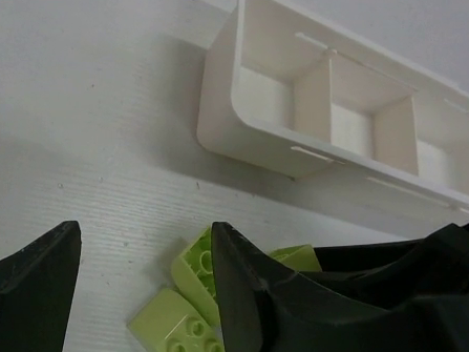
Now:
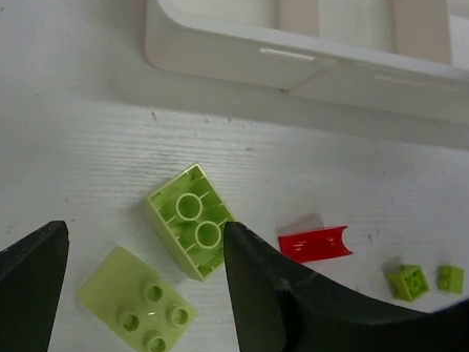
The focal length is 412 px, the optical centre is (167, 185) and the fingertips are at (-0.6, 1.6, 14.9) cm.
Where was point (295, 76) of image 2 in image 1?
[306, 169]
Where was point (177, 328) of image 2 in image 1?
out of view
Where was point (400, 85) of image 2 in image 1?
[384, 186]
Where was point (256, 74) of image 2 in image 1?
[279, 163]
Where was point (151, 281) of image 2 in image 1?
[195, 318]
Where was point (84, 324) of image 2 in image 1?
out of view
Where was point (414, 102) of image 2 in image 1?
[390, 200]
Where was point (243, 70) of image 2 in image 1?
[271, 160]
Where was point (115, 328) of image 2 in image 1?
out of view
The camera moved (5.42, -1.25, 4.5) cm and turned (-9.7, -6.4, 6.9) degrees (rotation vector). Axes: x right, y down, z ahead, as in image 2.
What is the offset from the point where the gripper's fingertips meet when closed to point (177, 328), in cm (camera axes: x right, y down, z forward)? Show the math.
Match in image 1: out of view, so can't triangulate
Depth ≈ 18.6 cm
Right of the camera = (x - centre x) × depth / focal length = (177 - 167) × 18.6 / 412 = 0.5 cm
Down from the camera = (y - centre y) × depth / focal length = (328 - 185) × 18.6 / 412 = 6.5 cm
Offset = (right, down, depth) - fingertips = (0.5, 6.5, 18.6) - (-0.6, 1.6, 14.9) = (1.1, 4.9, 3.7) cm
If I closed now, would that point be between the fingertips? no
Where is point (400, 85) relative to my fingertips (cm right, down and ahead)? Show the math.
Match in image 1: (384, 186)
Lens distortion: small
Corrected for the turn = (384, 186) rotated by (9.7, 6.4, -6.9) degrees = (446, 82)
Shift in x = 446 - 400 = 46 px
Pixels from centre = 446 - 167 = 279 px
Depth = (focal length × move right - pixels from centre × move ahead) / shift = (412 × 5.42 - 279 × 4.5) / 46 = (2233.04 - 1255.5) / 46 = 977.54 / 46 = 21.3 cm
Right of the camera ≈ 12.2 cm
Down from the camera ≈ -5.2 cm
Offset = (right, down, depth) - fingertips = (12.2, -5.2, 21.3) - (-0.6, 1.6, 14.9) = (12.8, -6.8, 6.4) cm
If I closed now, would that point be between the fingertips? no
